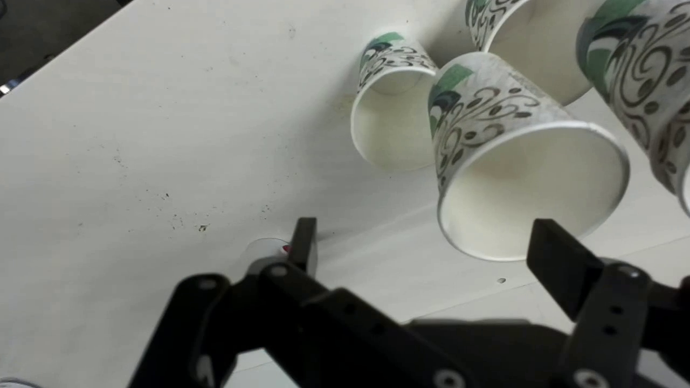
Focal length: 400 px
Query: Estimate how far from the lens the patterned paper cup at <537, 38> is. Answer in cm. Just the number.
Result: 35.8
